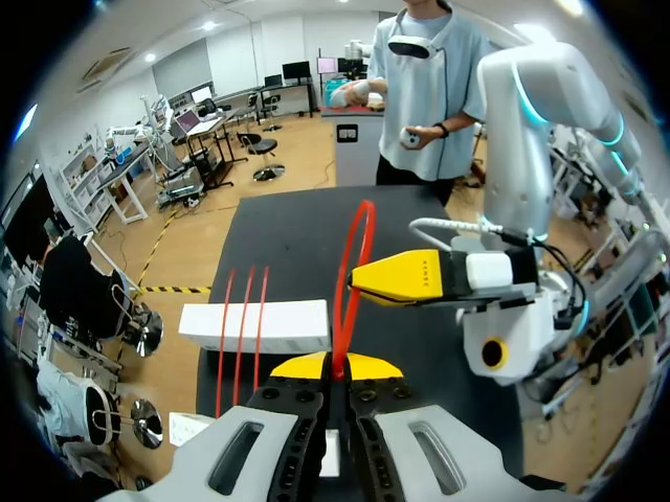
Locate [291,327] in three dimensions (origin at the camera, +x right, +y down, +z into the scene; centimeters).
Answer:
(-7.5, 10.7, 32.5)

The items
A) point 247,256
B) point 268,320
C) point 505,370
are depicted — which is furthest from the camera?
point 247,256

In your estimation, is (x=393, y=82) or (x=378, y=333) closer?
(x=378, y=333)

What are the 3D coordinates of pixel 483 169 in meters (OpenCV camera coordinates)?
(1.847, -1.147, 2.264)

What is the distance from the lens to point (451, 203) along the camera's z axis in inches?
76.77

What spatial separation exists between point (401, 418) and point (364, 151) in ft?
5.77

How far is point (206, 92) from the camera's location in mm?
3290

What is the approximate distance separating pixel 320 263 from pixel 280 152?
8.850ft

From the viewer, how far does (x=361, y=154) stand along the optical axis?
5.200 feet

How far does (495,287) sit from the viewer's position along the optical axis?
0.348ft

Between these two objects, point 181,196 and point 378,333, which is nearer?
point 378,333

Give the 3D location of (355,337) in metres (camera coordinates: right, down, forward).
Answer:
(0.031, 0.157, 0.423)

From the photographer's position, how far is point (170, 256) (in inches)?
63.20

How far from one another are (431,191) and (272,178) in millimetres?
1984

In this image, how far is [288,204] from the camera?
0.69 m

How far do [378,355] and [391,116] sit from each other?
2.477ft

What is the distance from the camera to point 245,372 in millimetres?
373

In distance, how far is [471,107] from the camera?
1.641ft

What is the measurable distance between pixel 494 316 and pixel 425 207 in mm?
588

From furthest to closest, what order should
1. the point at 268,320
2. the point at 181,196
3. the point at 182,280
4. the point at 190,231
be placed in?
the point at 181,196, the point at 190,231, the point at 182,280, the point at 268,320

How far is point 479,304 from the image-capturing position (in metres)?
0.16

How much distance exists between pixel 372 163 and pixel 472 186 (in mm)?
1377
